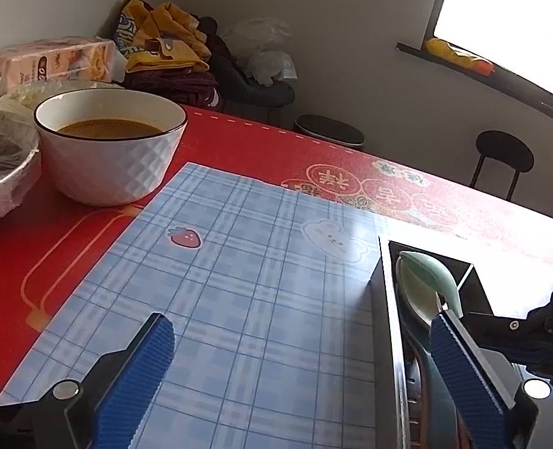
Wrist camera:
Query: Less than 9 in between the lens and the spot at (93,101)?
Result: no
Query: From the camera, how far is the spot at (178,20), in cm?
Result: Looks like 80 cm.
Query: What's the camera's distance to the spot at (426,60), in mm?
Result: Estimated at 1082 mm.
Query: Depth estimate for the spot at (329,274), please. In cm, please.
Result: Depth: 29 cm.
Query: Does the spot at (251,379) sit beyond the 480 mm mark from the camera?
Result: no
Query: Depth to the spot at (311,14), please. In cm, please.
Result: Maybe 106 cm.
